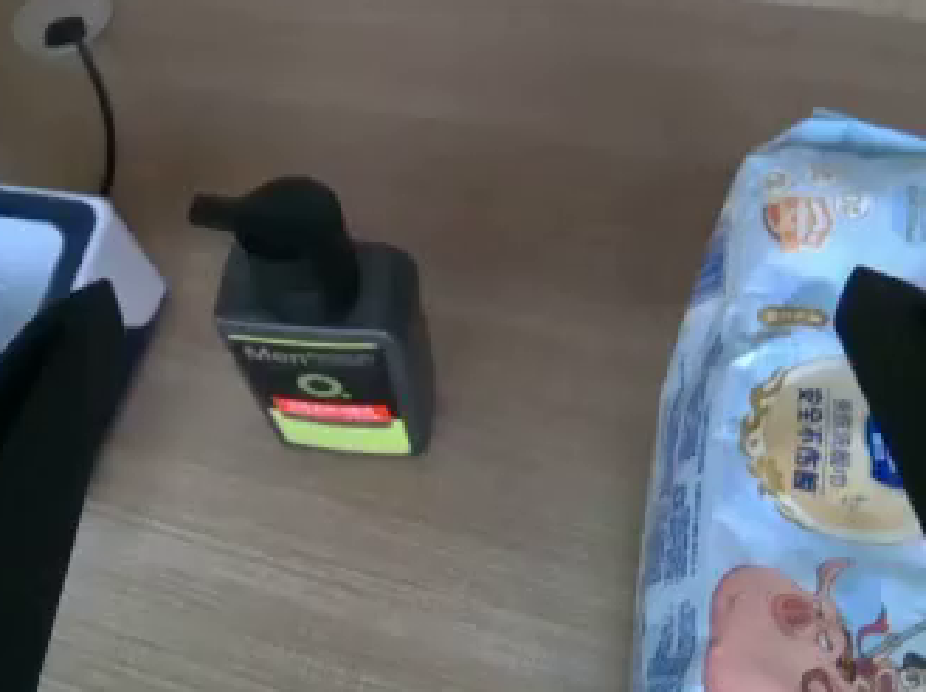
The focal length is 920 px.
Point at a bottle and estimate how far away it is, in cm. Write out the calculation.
Location: (316, 308)
Edge pixels: (230, 344), (418, 297)
Size in the image = sqrt((418 - 230)^2 + (344 - 297)^2) = 194 px
Actual size ≈ 6.6 cm
Distance from the camera = focal length * actual size / size in the image = 920 * 6.6 / 194 = 31.3 cm
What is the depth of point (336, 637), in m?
0.353
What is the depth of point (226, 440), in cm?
39.8
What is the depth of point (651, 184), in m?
0.454
